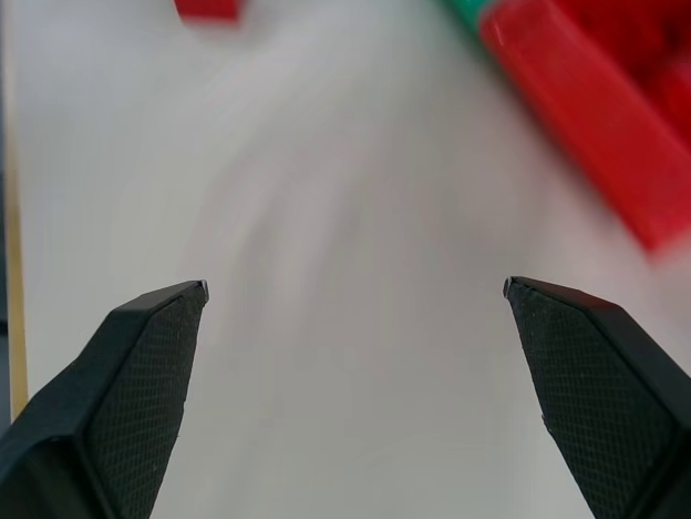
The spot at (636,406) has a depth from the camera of 0.062 m.
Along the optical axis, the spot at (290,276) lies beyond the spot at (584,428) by 0.094 m.
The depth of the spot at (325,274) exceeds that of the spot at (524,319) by 0.072 m.
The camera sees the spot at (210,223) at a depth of 0.177 m.
